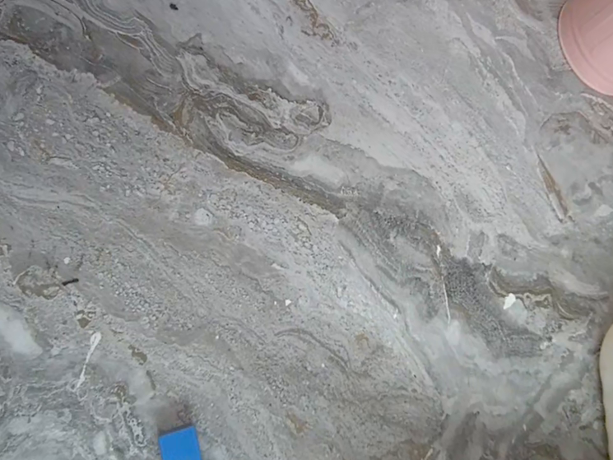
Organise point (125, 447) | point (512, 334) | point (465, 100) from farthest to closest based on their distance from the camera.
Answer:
point (465, 100) > point (512, 334) > point (125, 447)

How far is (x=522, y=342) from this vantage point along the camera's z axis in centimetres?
37.3

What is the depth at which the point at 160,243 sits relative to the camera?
0.33 m

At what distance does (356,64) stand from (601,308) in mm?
245

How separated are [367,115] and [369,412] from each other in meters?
0.18

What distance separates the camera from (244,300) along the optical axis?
331 mm

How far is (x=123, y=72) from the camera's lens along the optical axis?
13.44 inches

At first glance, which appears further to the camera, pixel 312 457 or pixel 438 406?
pixel 438 406

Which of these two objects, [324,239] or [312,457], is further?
[324,239]

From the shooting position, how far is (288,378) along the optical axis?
12.91 inches

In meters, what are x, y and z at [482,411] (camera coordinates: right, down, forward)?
(0.115, 0.110, 0.354)

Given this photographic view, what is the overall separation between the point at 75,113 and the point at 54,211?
0.06 m

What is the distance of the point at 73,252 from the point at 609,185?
1.260 ft

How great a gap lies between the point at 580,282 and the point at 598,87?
156 mm

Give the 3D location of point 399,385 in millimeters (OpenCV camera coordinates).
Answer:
(59, 91, 344)

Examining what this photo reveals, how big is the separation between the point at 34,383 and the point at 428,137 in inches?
10.92

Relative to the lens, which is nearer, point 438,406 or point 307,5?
point 438,406

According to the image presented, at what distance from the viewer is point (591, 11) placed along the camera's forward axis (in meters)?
0.41

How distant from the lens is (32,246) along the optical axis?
0.31 m

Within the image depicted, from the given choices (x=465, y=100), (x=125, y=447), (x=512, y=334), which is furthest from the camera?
(x=465, y=100)

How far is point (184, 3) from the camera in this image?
36.1 centimetres

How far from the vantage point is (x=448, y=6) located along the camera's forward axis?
0.42m

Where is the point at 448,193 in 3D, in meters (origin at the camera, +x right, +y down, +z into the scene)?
(0.101, -0.024, 0.382)
